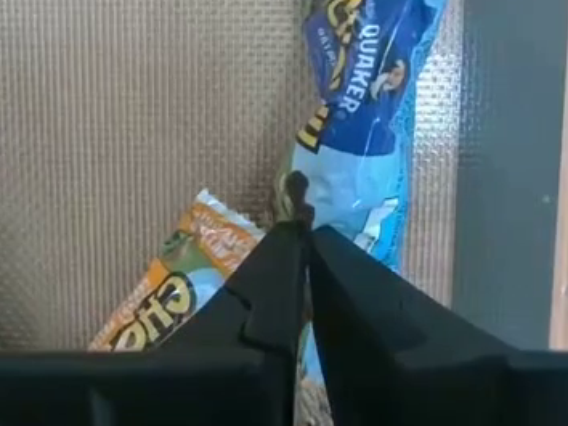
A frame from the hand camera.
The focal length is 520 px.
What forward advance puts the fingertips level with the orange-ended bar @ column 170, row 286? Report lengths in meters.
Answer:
0.008 m
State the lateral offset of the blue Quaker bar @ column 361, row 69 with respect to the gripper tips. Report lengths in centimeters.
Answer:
1.1 cm to the right
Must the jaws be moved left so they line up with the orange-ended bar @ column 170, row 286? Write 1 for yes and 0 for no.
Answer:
1
